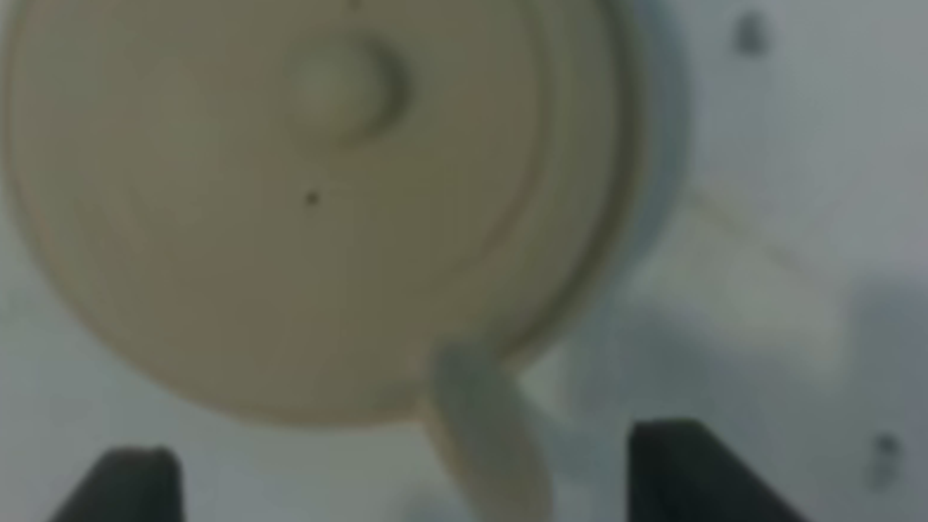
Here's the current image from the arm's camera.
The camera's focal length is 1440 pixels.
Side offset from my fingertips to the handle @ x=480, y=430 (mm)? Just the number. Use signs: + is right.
25
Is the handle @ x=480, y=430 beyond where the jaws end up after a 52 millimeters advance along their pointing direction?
yes
